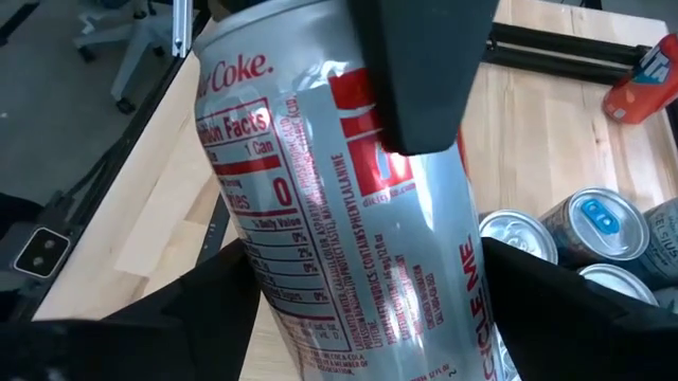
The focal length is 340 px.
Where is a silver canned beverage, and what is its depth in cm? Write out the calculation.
Position in the image: (596, 225)
Edge pixels: (557, 247), (637, 210)
Size in pixels = sqrt((637 - 557)**2 + (247 - 210)**2) = 88 px
Physical size ~ 5.7 cm
Depth = focal length * physical size / size in pixels = 340 * 5.7 / 88 = 22.0 cm
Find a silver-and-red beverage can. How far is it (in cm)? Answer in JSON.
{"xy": [354, 213], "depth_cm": 6.6}
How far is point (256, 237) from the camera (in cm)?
7.4
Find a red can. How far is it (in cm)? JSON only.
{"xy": [646, 90], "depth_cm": 44.5}
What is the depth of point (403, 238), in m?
0.069
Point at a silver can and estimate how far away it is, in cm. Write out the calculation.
Position in the image: (516, 229)
Edge pixels: (484, 217), (554, 244)
Size in pixels = sqrt((554 - 484)**2 + (244 - 217)**2) = 75 px
Physical size ~ 4.9 cm
Depth = focal length * physical size / size in pixels = 340 * 4.9 / 75 = 22.2 cm
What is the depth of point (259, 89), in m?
0.062
